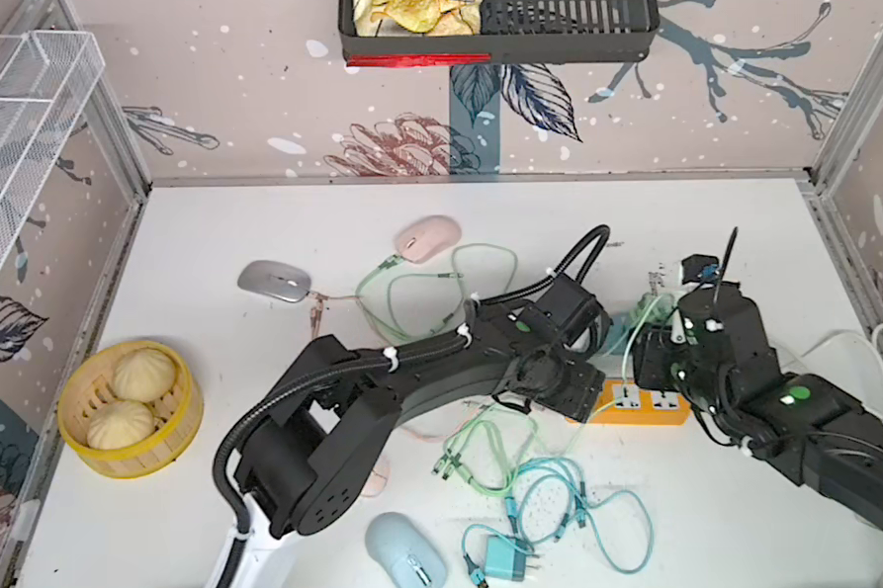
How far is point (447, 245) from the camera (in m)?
1.136
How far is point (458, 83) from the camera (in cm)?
115.0
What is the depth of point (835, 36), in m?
1.078
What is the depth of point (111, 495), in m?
0.890
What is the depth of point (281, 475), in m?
0.533
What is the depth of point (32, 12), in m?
0.961
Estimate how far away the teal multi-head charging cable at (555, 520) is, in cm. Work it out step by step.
Edges: (462, 532), (648, 507)
Physical span ≈ 22.8 cm
Apparent span = √((648 - 462)² + (532 - 507)²) = 188 px
Focal length ≈ 720 px
Depth = focal length · physical span / apparent span = 720 · 22.8 / 188 = 87.3 cm
